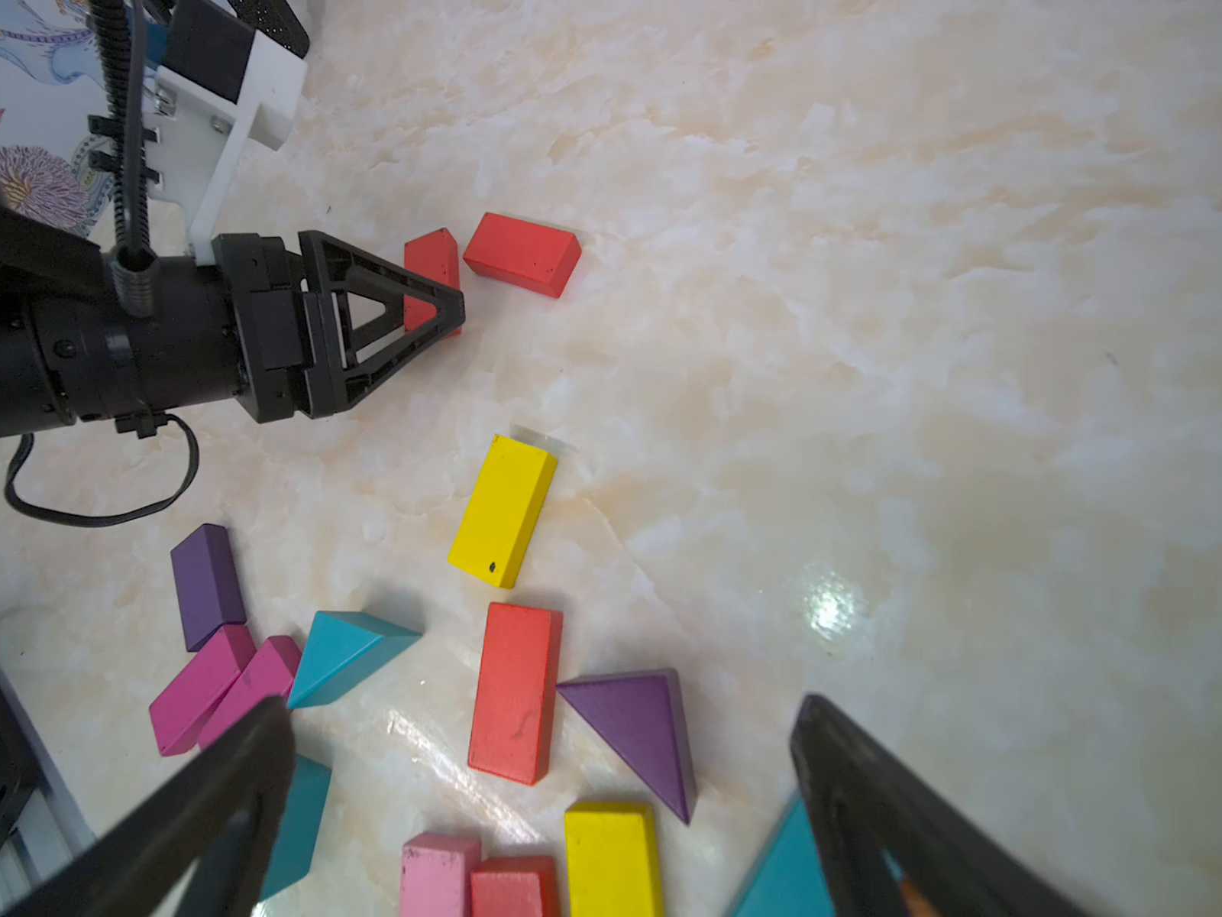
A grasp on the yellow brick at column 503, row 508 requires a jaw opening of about 1.3 inches.
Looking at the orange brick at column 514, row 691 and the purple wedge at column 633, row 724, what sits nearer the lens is the purple wedge.
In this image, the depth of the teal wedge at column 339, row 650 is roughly 8.9 inches.
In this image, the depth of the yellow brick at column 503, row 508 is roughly 9.1 inches.
